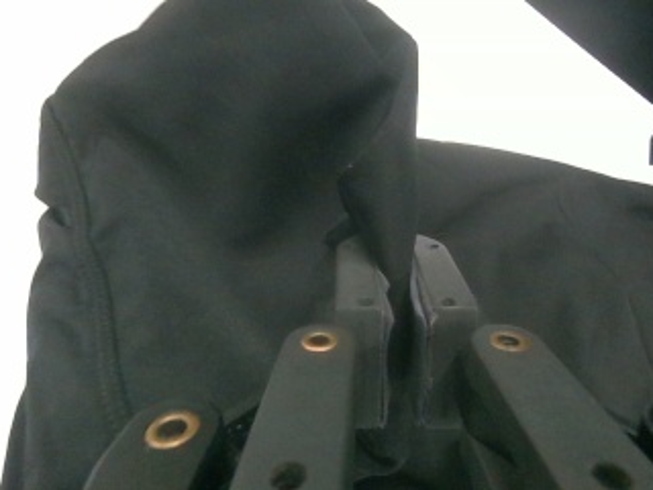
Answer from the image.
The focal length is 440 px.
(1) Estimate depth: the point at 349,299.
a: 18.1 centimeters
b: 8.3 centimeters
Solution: b
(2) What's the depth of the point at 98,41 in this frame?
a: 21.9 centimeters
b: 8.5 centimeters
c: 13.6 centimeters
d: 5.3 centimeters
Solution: a
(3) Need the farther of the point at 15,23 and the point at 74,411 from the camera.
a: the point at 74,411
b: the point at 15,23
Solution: b
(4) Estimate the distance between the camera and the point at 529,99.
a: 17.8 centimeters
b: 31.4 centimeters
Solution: b
